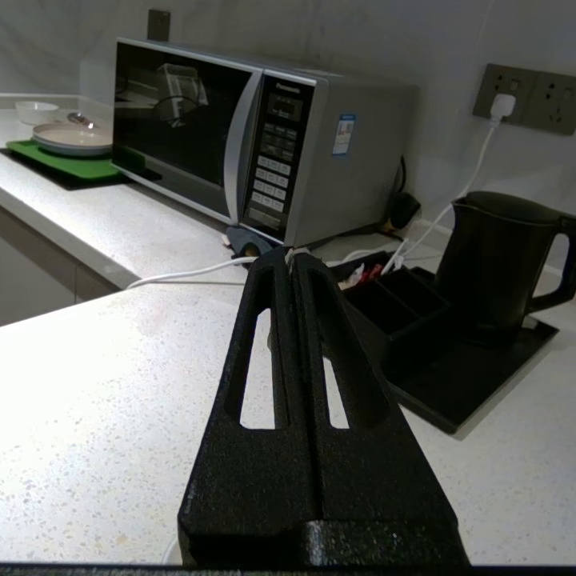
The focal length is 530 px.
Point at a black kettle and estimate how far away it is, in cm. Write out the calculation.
Position in the image: (508, 226)
Edges: (492, 341), (527, 200)
Span in the image = √((527 − 492)² + (341 − 200)²) = 145 px
True span ≈ 19.5 cm
Depth = focal length × true span / span in the image = 530 × 19.5 / 145 = 71.3 cm
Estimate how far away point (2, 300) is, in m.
1.185
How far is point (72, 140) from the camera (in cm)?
119.9
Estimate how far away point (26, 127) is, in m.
1.398
